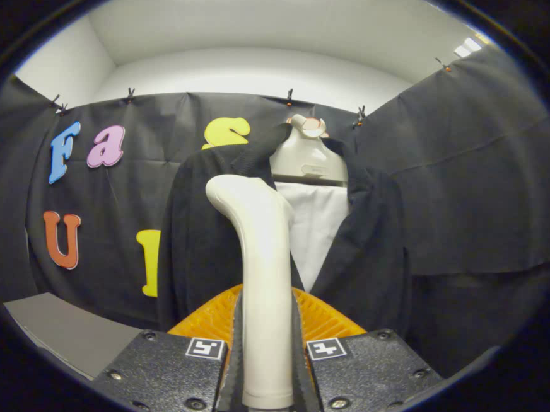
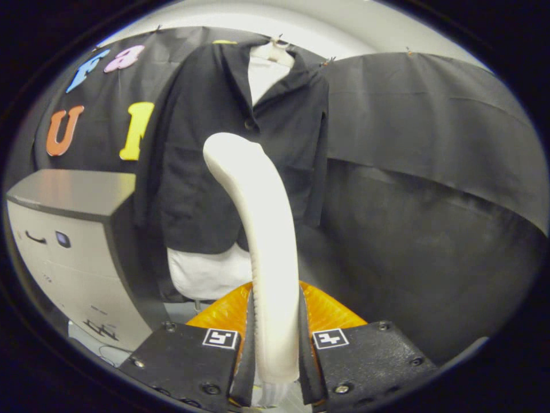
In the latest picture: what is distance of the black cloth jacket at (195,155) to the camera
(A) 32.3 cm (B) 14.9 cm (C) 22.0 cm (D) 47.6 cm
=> A
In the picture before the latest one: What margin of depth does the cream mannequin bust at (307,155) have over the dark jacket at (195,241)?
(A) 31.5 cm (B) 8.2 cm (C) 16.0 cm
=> B
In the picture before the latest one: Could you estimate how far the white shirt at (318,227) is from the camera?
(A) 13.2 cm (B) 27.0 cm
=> B
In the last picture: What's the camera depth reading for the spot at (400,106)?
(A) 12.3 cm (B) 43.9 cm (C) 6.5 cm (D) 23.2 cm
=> B
